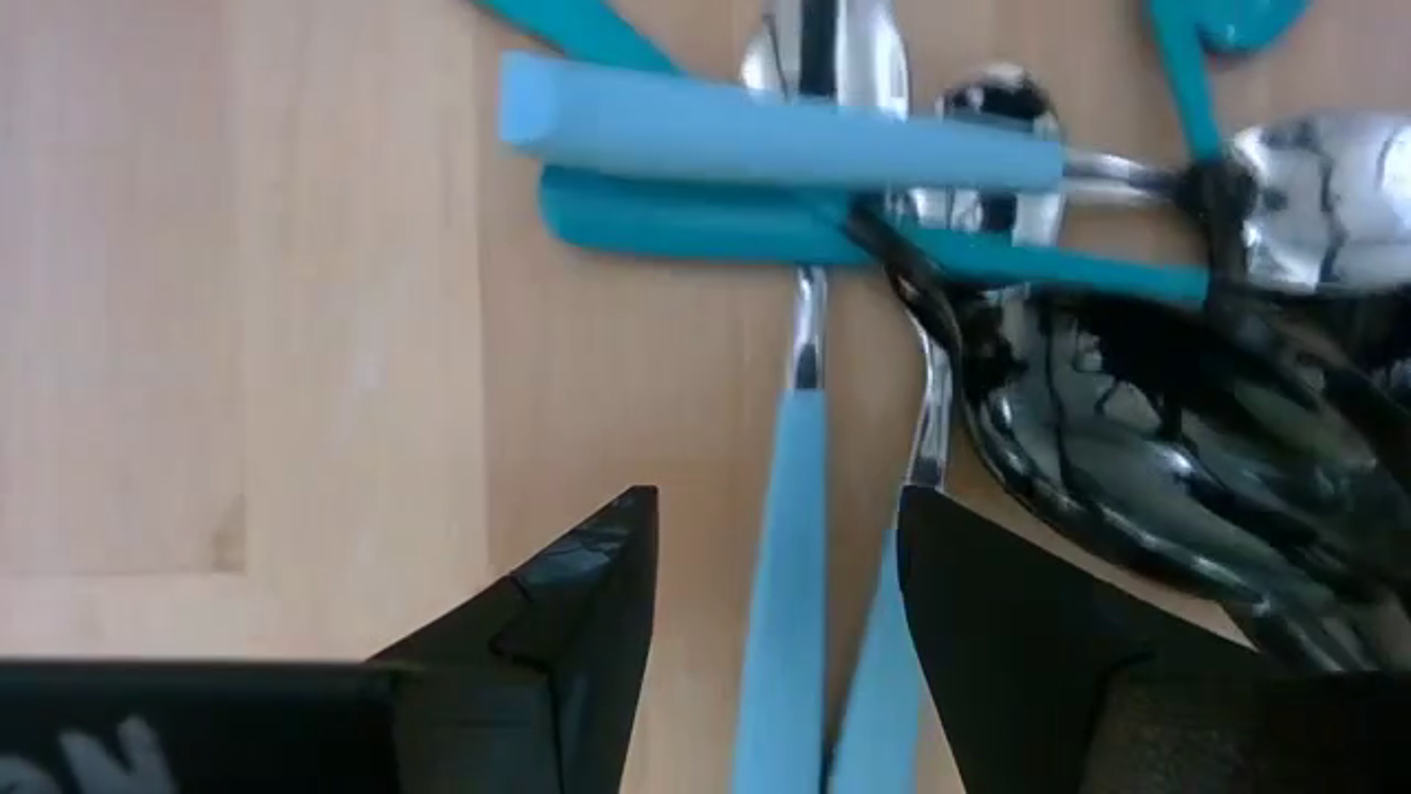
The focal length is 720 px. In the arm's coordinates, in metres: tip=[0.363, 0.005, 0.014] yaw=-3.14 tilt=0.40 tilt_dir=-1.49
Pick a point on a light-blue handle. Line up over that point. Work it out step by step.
Light-blue handle: at (785, 550)
Going straight down, the gripper lands at: (772, 517)
Offset right in the image ≈ 0.002 m
Offset up in the image ≈ -0.005 m
Image right, in the arm's axes = (cos(yaw), sin(yaw)) = (cos(-3.14), sin(-3.14)) = (-1.000, -0.002)
Image up, in the arm's axes = (-sin(yaw), cos(yaw)) = (0.002, -1.000)
Move = offset right × image right + offset up × image up = 0.002 × (-1.000, -0.002) + (-0.005) × (0.002, -1.000) = (-0.002, 0.005) m
New position = tip + move = (0.363, 0.005) + (-0.002, 0.005) = (0.361, 0.010) m
Length of the move = √((-0.002)² + 0.005²) = 0.005 m
Lined up to begin with (within 0.02 m)? 0.005 < 0.02, so yes
